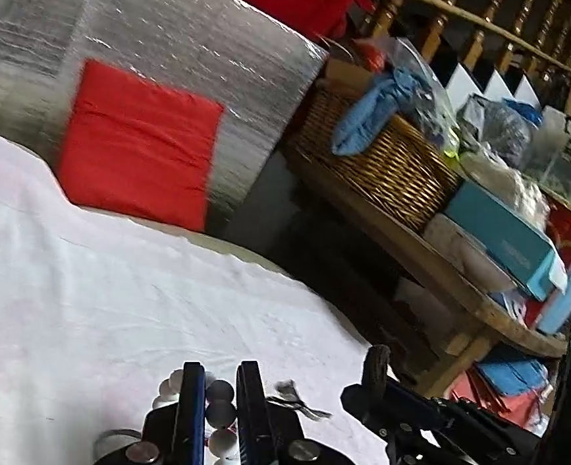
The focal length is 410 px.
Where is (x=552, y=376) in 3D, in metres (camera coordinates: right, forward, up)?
(1.325, 1.548, -0.629)

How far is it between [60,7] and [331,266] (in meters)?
1.112

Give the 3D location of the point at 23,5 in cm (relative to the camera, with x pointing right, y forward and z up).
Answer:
(-60.9, 73.1, 59.0)

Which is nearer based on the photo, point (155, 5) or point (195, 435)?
point (195, 435)

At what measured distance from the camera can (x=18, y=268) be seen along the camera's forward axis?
448 mm

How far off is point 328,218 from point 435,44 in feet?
2.860

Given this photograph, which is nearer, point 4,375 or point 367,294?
point 4,375

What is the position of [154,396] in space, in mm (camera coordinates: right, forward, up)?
(-139, 397, -179)

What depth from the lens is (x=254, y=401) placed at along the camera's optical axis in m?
0.094

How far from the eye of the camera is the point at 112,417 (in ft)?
1.119

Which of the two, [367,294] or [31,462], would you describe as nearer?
[31,462]

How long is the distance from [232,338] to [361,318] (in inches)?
26.72

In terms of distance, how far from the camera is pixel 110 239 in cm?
65.8

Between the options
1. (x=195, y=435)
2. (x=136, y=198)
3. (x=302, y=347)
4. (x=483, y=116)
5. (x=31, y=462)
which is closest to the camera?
(x=195, y=435)

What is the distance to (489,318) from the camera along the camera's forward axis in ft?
2.400

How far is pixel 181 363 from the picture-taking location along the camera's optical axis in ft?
1.545

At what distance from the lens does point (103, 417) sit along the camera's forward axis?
0.335m

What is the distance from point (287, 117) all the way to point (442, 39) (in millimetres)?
954

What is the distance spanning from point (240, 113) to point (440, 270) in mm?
715

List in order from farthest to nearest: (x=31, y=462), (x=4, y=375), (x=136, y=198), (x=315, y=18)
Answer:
(x=315, y=18)
(x=136, y=198)
(x=4, y=375)
(x=31, y=462)

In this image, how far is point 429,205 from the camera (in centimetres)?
100.0

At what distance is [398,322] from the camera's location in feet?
3.593

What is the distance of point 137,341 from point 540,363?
61.75 inches
